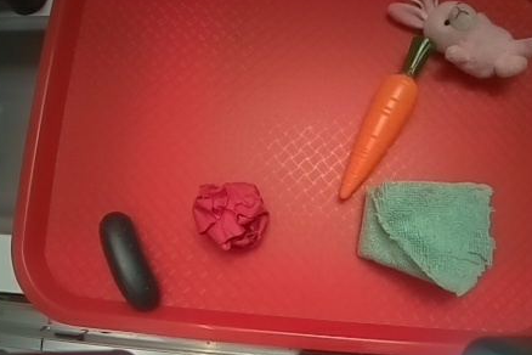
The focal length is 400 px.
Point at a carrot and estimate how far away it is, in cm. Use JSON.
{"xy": [380, 133], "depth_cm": 27.8}
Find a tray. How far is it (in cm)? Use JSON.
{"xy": [167, 39], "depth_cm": 30.5}
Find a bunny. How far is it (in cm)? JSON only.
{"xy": [467, 35], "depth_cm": 27.2}
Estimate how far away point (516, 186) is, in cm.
28.8
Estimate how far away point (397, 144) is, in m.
0.293
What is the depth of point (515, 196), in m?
0.287
